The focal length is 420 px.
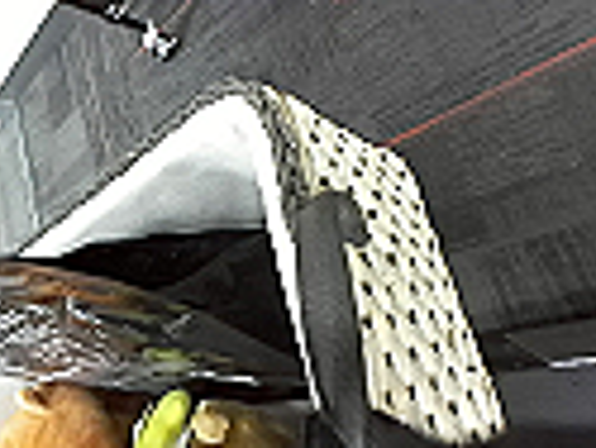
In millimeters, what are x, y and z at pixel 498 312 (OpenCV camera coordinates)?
(335, 148, 715)

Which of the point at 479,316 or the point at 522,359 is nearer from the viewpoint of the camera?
the point at 522,359

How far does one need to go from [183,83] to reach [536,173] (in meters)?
0.894

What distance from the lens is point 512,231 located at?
0.702 m

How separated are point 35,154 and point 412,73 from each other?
5.232ft

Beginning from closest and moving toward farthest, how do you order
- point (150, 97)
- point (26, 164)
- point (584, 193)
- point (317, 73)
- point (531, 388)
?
1. point (531, 388)
2. point (584, 193)
3. point (317, 73)
4. point (150, 97)
5. point (26, 164)

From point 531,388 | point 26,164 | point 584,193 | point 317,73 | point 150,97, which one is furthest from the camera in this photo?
point 26,164

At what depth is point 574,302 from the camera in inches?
25.80

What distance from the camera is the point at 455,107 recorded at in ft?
2.459

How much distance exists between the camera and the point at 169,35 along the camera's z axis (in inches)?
44.64

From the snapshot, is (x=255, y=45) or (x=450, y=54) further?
(x=255, y=45)

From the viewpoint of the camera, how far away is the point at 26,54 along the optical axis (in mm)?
1573

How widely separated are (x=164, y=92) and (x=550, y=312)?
1077 millimetres

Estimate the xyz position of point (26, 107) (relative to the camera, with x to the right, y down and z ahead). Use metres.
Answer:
(-1.179, -0.507, 1.738)

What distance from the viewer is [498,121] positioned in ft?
2.331

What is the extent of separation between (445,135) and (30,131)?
1710 mm

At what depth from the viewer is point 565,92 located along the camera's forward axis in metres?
0.658

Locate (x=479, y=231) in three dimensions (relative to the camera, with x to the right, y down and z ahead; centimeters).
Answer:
(30.9, 1.2, 73.1)

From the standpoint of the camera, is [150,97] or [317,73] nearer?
[317,73]

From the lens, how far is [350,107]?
864 millimetres

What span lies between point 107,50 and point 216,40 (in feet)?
1.731

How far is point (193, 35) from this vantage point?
1.127m

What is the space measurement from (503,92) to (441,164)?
0.148 metres
